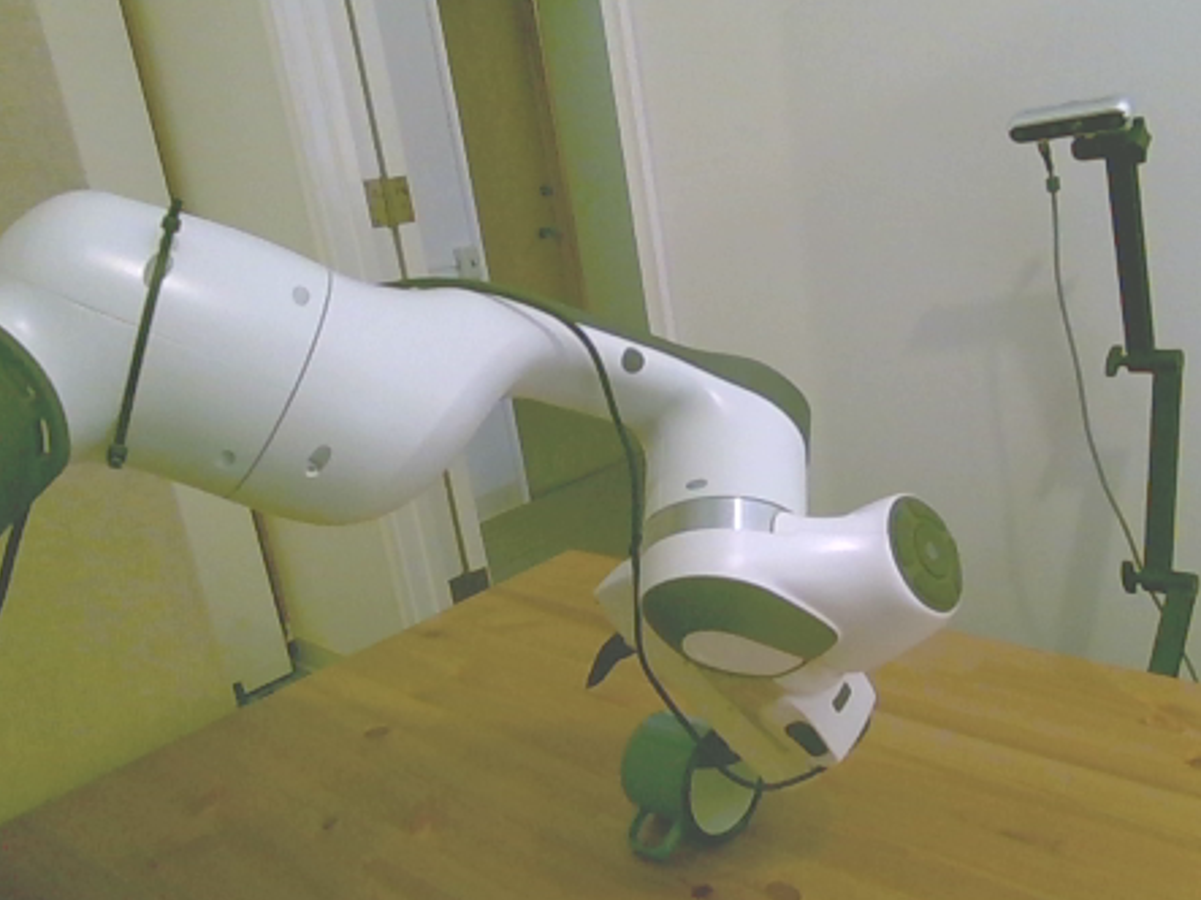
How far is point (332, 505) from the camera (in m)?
0.449
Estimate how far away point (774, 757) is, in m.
0.737
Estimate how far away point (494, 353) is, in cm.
49.8
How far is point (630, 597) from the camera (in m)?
0.725
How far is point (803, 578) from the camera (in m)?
0.564
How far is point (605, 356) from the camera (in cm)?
56.9
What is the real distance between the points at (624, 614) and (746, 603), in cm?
20.6
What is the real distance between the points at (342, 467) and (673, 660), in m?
0.354
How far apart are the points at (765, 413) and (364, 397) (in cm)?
24.5
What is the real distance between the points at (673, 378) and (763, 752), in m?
0.294
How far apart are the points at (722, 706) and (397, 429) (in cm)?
37.3
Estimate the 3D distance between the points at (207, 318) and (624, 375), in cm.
22.8
